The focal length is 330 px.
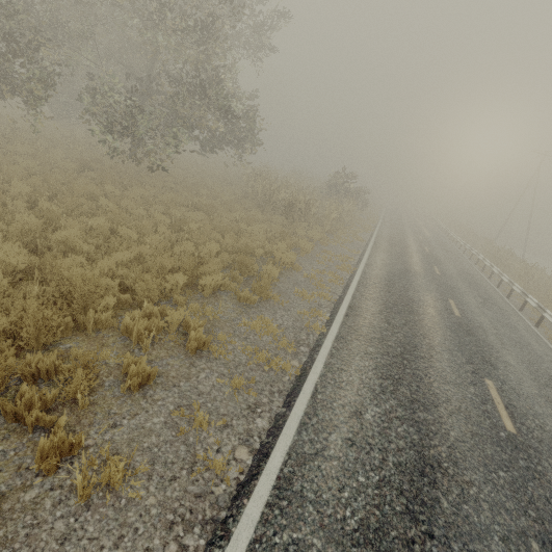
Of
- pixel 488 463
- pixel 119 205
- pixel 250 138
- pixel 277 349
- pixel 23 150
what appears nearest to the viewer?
pixel 488 463

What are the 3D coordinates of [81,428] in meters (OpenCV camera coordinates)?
(-2.28, 1.79, 4.00)

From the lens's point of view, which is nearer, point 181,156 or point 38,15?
point 38,15

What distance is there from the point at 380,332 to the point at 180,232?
6.85 metres

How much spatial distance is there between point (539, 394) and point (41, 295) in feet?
35.7

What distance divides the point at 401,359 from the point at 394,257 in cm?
1088

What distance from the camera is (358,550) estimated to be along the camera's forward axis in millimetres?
3508

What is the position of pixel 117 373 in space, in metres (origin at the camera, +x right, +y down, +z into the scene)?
(-2.29, 1.41, 4.91)

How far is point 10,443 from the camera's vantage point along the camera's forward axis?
3.62 m

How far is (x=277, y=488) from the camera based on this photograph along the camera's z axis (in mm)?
3906

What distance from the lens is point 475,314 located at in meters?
12.3

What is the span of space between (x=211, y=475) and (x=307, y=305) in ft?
18.4

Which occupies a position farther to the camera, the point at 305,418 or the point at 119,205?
the point at 119,205

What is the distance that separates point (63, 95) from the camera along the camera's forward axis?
2262 cm

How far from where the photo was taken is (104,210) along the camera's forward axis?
1039 cm

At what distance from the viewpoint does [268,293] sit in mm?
8487

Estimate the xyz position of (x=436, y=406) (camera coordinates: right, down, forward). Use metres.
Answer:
(2.93, 2.38, 6.16)

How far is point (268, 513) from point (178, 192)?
14396 millimetres

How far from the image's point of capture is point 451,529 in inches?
158

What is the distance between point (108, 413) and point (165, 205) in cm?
964

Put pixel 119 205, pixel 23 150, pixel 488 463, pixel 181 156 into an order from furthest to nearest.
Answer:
pixel 181 156, pixel 23 150, pixel 119 205, pixel 488 463

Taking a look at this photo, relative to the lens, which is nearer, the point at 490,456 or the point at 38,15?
the point at 490,456

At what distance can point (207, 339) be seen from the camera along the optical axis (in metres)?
5.88
